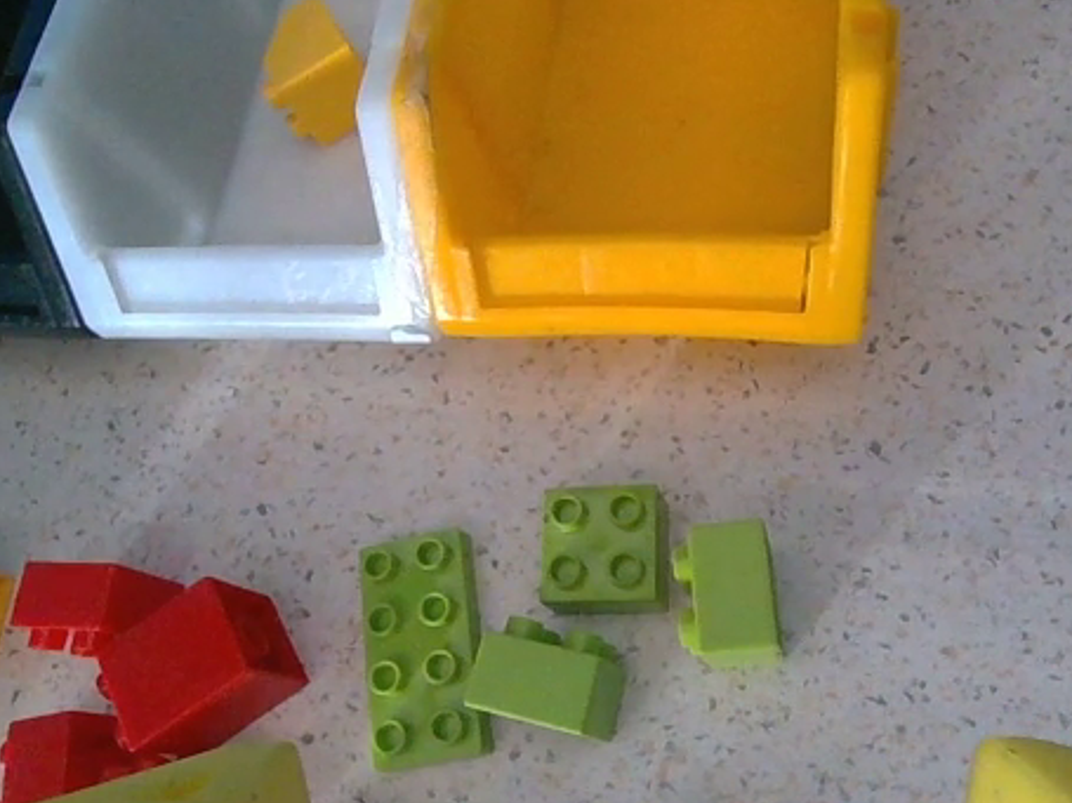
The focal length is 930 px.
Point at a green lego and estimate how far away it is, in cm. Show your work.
Location: (599, 547)
Edges: (604, 486), (604, 613)
Apparent size = 613 - 486 = 127 px
Actual size ≈ 3.4 cm
Depth = focal length × actual size / apparent size = 930 × 3.4 / 127 = 24.9 cm
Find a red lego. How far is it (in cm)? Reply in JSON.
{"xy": [201, 662], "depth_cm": 24.5}
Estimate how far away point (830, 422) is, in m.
0.264
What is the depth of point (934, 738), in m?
0.230
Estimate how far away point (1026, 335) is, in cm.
26.0
